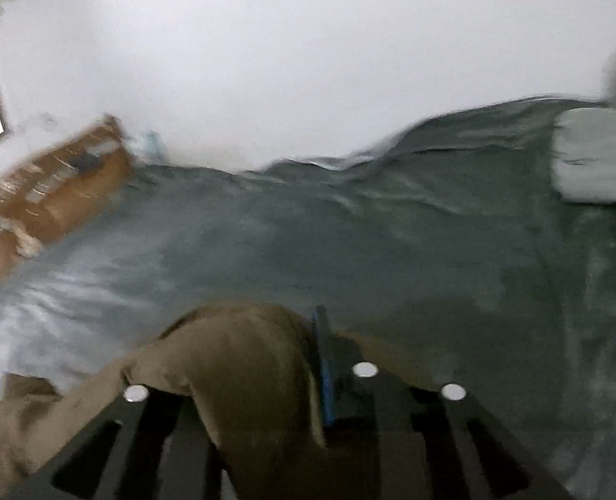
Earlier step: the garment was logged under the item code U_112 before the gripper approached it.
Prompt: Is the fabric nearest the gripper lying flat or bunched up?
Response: The fabric nearest the gripper is bunched up.

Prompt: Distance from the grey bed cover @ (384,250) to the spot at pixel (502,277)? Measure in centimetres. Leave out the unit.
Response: 17.2

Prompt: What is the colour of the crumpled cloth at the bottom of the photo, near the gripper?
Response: Brown.

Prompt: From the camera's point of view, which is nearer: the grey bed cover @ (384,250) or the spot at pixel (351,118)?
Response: grey bed cover @ (384,250)

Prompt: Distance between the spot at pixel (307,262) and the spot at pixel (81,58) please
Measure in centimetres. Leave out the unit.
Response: 219.9

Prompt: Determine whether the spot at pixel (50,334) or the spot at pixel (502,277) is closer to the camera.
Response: spot at pixel (502,277)

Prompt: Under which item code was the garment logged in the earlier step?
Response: U_112.

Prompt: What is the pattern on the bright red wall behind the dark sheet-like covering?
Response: The wall is plain white.

